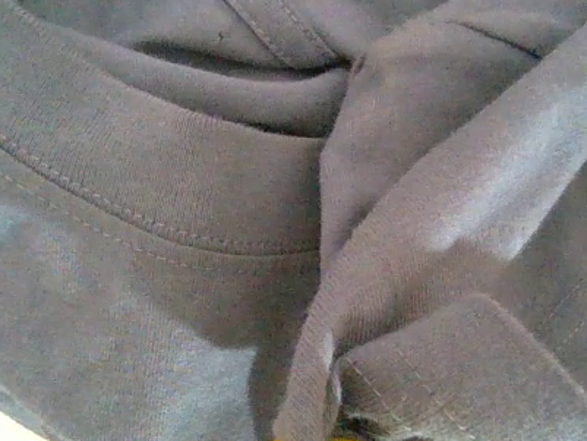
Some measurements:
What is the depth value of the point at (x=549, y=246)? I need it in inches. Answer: Maybe 4.8 in.
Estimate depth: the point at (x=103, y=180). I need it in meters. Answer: About 0.112 m.
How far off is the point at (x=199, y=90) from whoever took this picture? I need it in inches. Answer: Looks like 4.9 in.
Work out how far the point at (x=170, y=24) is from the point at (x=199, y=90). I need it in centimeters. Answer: Just about 2.0 cm.
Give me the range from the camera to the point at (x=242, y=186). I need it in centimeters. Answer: Somewhere near 11.7 cm.
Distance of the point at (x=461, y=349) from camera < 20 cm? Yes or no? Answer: yes
